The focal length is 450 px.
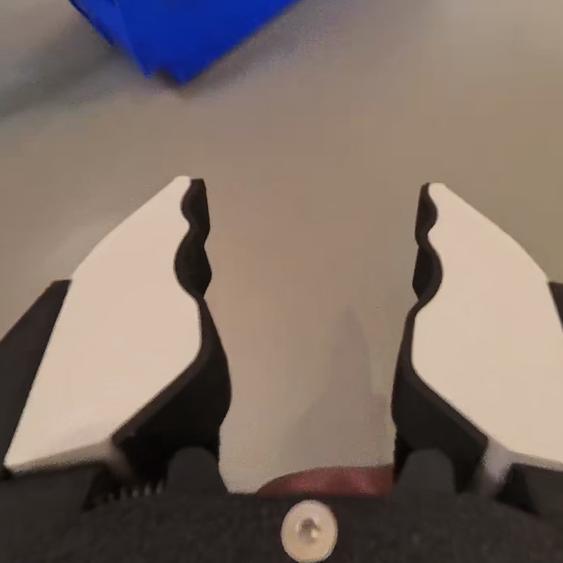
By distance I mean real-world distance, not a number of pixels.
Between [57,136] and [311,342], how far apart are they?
0.263 m

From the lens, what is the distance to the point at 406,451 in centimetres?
20.3

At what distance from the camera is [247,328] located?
247 millimetres

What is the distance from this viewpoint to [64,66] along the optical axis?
0.385 meters

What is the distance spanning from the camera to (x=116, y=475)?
0.068 meters

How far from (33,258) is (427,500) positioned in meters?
0.312

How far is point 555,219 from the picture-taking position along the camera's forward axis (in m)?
0.220

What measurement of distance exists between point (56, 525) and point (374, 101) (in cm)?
27.9

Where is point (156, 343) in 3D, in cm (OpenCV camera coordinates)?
(-2.0, 1.0, 7.9)

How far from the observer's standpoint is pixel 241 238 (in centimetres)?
26.9

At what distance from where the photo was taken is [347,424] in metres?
0.216

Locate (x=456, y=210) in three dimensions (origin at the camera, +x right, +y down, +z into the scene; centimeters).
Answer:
(4.3, -1.8, 10.6)

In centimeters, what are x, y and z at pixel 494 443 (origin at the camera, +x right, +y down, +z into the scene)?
(3.0, 2.2, 6.3)

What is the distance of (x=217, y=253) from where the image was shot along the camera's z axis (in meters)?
0.270

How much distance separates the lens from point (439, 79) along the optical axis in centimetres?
27.2
